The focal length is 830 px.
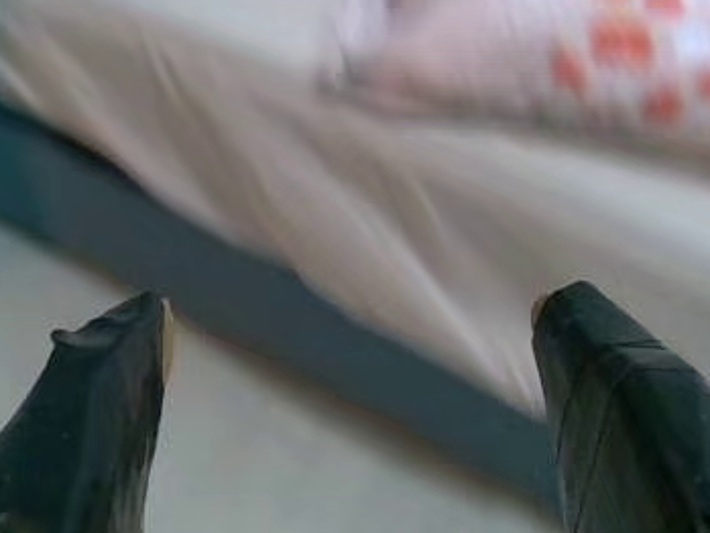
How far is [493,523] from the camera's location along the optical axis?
0.95 metres

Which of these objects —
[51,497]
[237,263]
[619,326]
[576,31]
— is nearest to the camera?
[51,497]

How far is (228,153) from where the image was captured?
770mm

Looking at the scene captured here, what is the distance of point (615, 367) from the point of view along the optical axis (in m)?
0.09

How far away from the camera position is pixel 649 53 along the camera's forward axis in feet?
2.11

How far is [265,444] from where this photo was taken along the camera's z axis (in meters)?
0.95

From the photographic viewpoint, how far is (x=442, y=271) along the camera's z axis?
746mm

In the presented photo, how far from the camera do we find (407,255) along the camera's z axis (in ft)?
2.46

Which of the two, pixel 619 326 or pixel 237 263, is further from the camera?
pixel 237 263

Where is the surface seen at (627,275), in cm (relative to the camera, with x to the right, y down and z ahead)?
(21.2, 0.7, 67.6)

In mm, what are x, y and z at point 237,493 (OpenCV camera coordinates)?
(-130, 246, 905)

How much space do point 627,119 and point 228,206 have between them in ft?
1.20

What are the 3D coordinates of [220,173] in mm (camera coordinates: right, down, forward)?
(-130, -89, 788)

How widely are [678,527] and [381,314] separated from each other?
2.361ft

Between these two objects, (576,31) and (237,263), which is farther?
(237,263)

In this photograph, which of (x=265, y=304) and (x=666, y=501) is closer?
(x=666, y=501)

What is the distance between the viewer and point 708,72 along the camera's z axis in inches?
25.31

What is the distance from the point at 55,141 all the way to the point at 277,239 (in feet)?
0.98

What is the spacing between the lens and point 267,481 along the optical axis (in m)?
0.92

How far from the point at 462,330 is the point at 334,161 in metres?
0.19

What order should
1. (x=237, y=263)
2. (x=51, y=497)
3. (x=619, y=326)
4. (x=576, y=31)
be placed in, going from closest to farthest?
(x=51, y=497), (x=619, y=326), (x=576, y=31), (x=237, y=263)

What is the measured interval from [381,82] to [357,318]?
0.25 m

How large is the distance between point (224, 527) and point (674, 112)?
1.934ft
